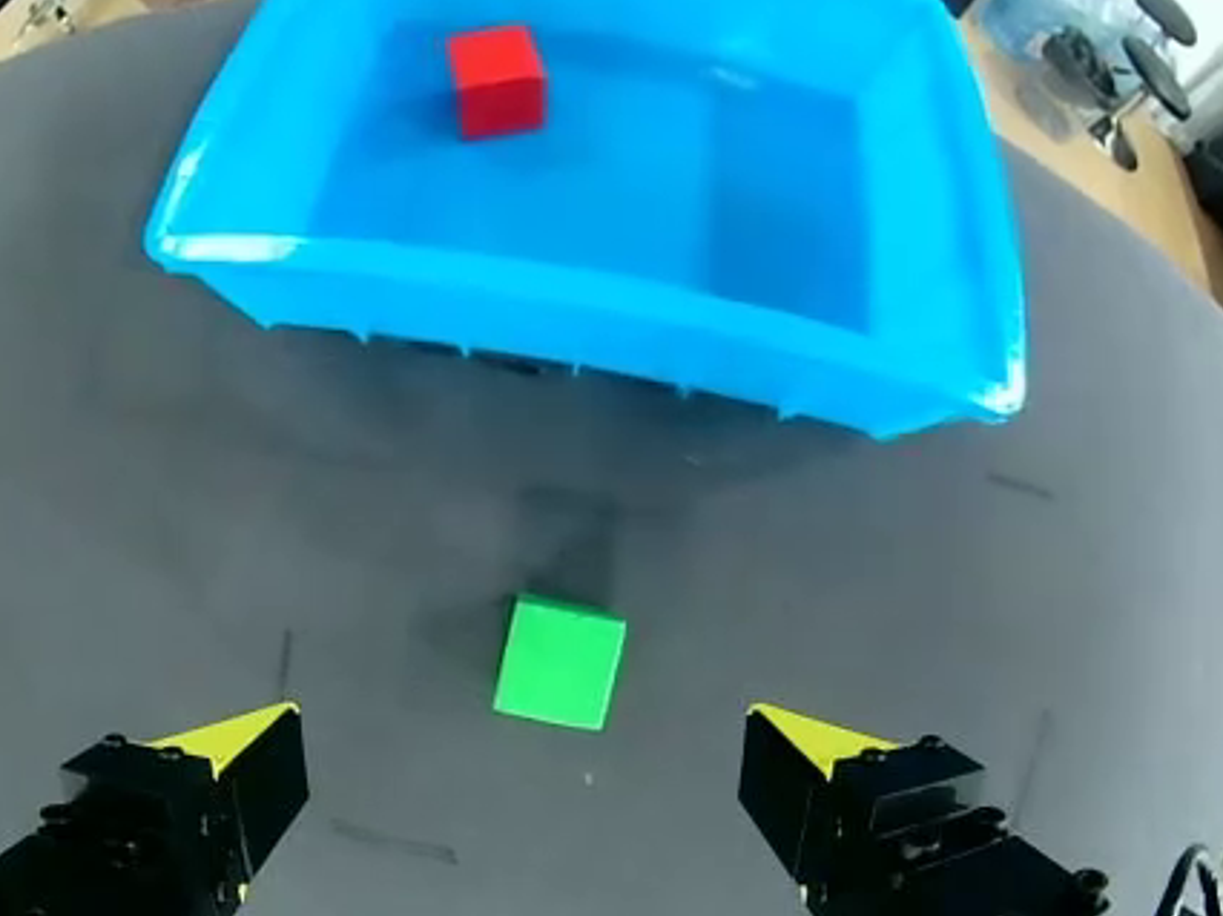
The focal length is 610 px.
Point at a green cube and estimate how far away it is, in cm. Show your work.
Pixel: (561, 664)
Edge pixels: (505, 653), (614, 677)
Apparent span = sqrt((614 - 505)^2 + (677 - 653)^2) = 112 px
Actual span ≈ 2.9 cm
Depth = focal length * actual span / apparent span = 610 * 2.9 / 112 = 15.8 cm
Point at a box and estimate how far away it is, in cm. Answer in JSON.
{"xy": [518, 294], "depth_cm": 11.9}
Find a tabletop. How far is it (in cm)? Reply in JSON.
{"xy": [33, 498], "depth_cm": 18.1}
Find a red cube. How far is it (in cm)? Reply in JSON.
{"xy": [495, 78], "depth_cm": 16.2}
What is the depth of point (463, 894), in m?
0.175
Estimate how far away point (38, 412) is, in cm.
18.6
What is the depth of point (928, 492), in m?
0.185
